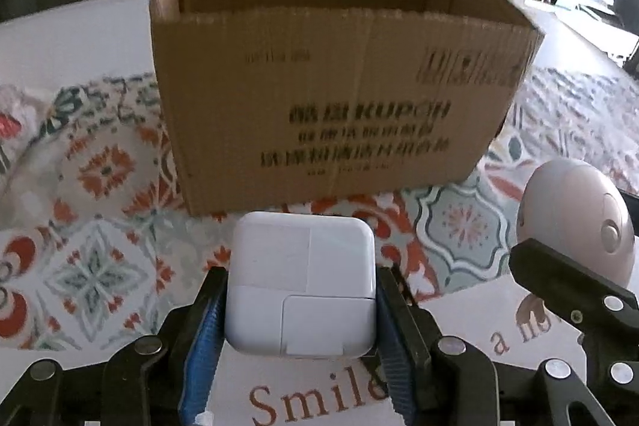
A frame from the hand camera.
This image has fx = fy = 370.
If a slot were just wide enough for the cardboard box seen at (314, 68) to pass through, could the white charger block seen at (301, 291) pass through it too?
Yes
Held at the same distance in front of a wrist camera, which would block less of the view, the cardboard box seen at (314, 68) or the white charger block seen at (301, 291)?
The white charger block
